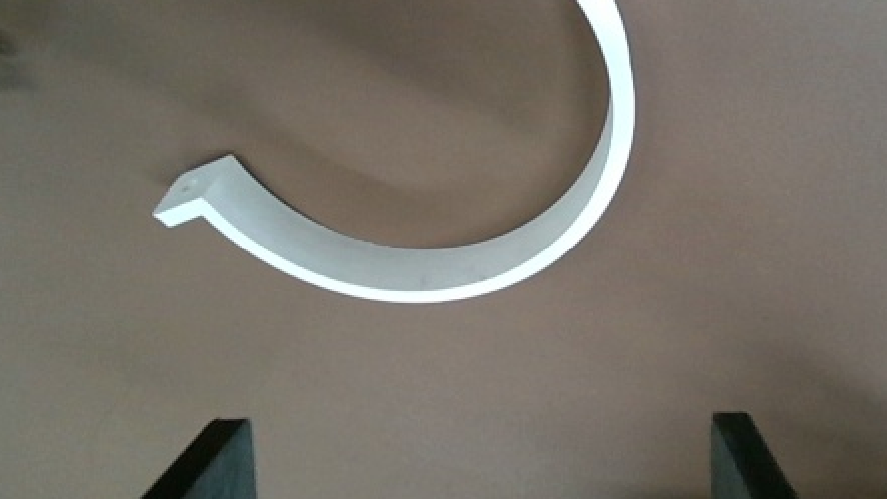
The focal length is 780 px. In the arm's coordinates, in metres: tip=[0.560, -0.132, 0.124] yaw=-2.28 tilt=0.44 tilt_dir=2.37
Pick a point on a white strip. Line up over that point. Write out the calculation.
White strip: pixel (220, 192)
Spot straight below the gripper: (516, 131)
Gap right in the image ~ -0.106 m
Gap up in the image ~ -0.017 m
Image right, in the arm's axes = (cos(yaw), sin(yaw)) = (cos(-2.28), sin(-2.28)) = (-0.651, -0.759)
Image up, in the arm's axes = (-sin(yaw), cos(yaw)) = (0.759, -0.651)
Move = gap right * image right + gap up * image up = -0.106 * (-0.651, -0.759) + (-0.017) * (0.759, -0.651) = (0.056, 0.092) m
New position = tip + move = (0.560, -0.132) + (0.056, 0.092) = (0.616, -0.040) m
Length of the move = sqrt(0.056**2 + 0.092**2) = 0.108 m
Already lined up (within 0.02 m)? 0.108 >= 0.02, so no
